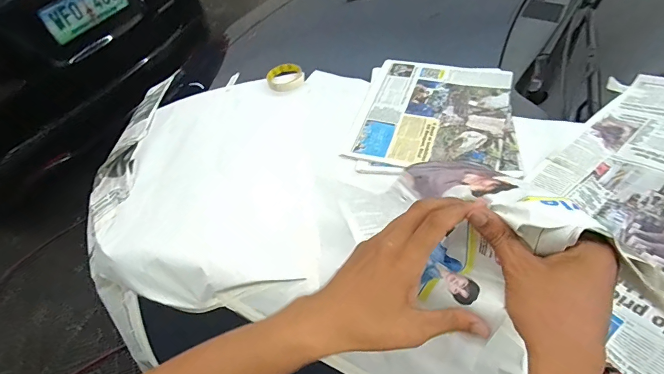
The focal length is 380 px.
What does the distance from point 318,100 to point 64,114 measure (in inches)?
64.23

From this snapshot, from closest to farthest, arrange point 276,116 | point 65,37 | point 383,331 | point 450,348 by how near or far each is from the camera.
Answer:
1. point 383,331
2. point 450,348
3. point 276,116
4. point 65,37

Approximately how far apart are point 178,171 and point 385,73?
0.504 meters

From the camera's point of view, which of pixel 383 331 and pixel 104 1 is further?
pixel 104 1

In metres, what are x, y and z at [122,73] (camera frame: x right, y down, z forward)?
(-1.100, -0.594, 1.985)

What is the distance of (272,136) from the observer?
786mm

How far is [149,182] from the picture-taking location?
0.814m

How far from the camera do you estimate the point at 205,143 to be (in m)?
0.822

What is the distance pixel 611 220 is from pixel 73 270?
1.990 metres

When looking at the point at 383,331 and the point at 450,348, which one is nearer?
the point at 383,331

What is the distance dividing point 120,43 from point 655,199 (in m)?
2.166

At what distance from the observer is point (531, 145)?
26.37 inches

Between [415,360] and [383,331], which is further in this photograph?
[415,360]

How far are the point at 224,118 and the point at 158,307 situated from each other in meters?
0.418

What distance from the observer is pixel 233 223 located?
67.1 cm

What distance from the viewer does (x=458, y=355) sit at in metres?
0.485

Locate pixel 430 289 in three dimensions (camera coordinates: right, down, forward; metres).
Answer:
(0.093, 0.096, 0.355)

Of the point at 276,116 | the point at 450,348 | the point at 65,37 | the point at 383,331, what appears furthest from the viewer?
the point at 65,37

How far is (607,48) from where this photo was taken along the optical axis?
5.845ft

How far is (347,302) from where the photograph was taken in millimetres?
328

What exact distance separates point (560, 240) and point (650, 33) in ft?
6.496

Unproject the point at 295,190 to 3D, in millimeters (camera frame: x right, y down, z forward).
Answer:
(-67, 6, 693)

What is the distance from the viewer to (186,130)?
873 mm
